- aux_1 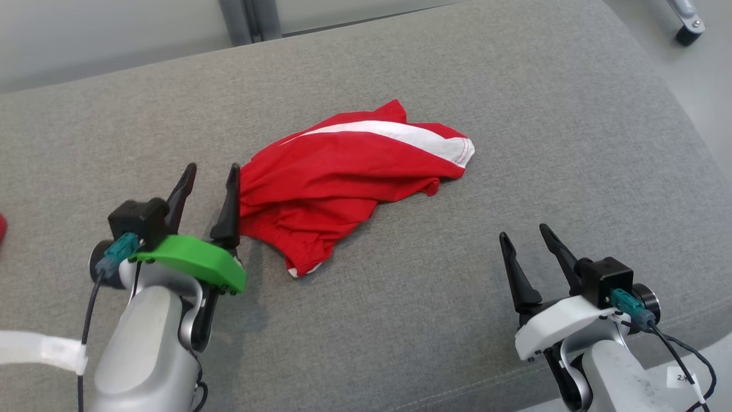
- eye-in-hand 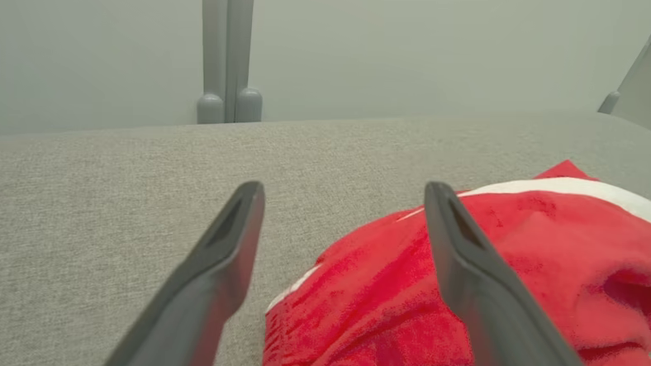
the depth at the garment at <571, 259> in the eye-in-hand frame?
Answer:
Roughly 13.8 cm.
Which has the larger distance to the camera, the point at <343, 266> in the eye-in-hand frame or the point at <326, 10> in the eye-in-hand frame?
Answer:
The point at <326, 10> in the eye-in-hand frame.
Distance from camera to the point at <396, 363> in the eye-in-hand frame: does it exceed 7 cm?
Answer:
Yes.
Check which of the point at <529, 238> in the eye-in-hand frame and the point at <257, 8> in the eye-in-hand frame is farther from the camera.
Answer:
The point at <257, 8> in the eye-in-hand frame.
